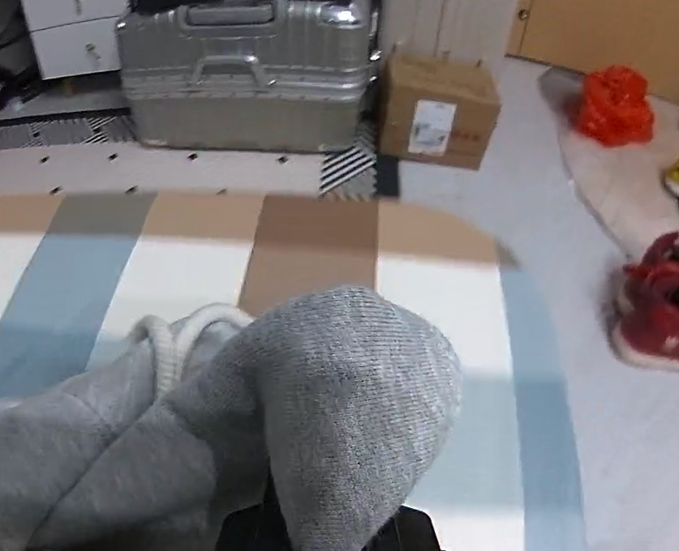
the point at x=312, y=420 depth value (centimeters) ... 8.9
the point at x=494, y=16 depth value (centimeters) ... 94.2
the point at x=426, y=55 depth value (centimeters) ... 102.4
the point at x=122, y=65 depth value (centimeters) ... 85.3
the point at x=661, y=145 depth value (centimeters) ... 122.6
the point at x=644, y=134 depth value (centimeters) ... 118.7
